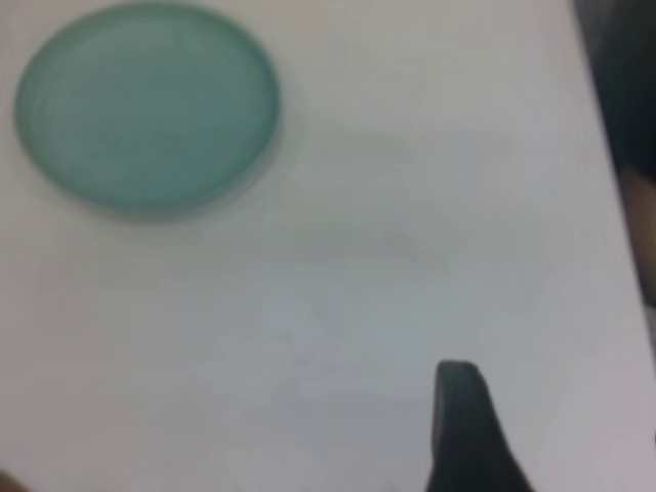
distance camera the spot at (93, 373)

0.425 metres, roughly.

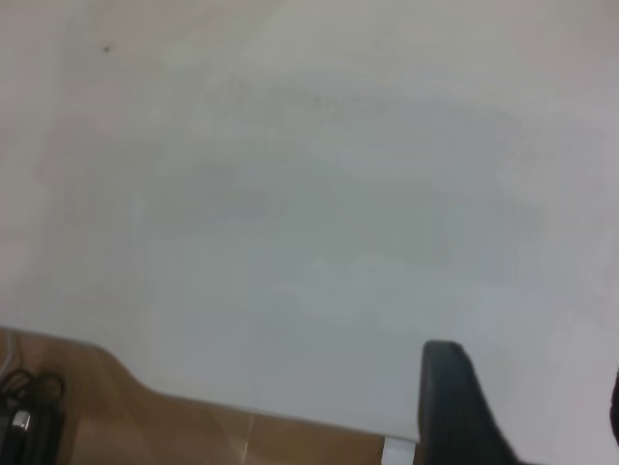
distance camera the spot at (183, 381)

0.414 metres, roughly.

